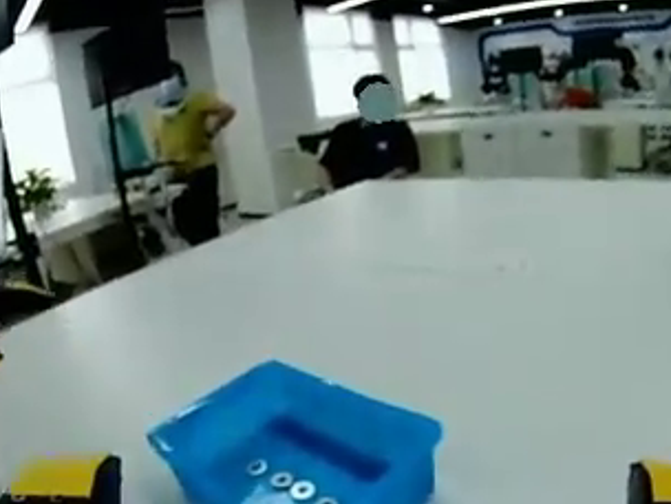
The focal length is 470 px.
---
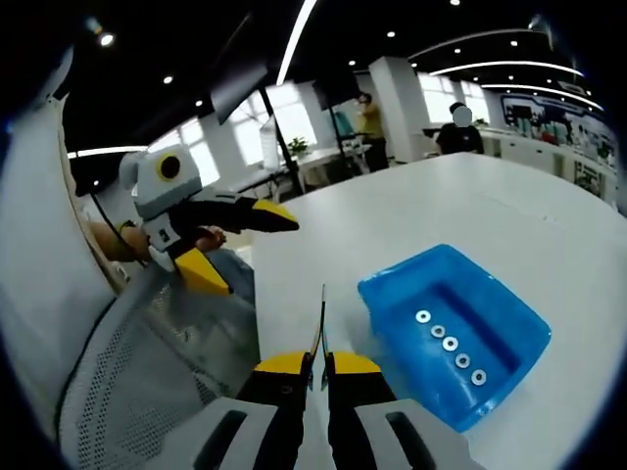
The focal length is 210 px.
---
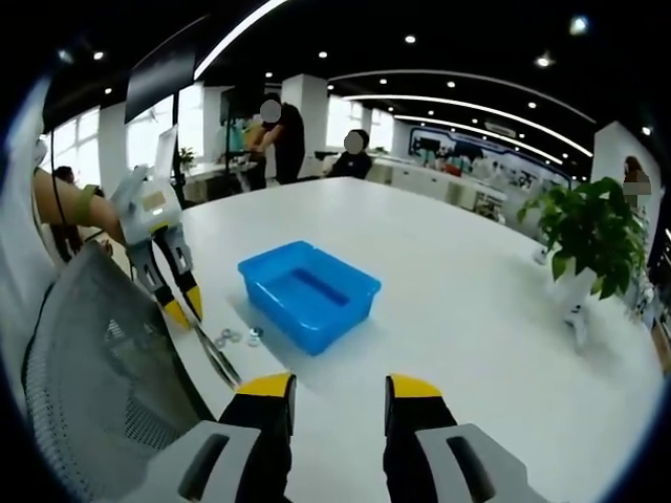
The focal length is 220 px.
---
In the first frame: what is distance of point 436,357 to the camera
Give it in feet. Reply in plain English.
Approximately 1.4 feet.
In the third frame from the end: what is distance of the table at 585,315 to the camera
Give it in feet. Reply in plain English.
Estimated at 1.4 feet.
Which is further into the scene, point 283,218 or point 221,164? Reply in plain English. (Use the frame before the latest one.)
I think point 221,164.
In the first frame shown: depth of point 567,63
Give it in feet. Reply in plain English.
14.7 feet from the camera.
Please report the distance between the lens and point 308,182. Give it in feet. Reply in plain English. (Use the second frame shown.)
About 9.6 feet.
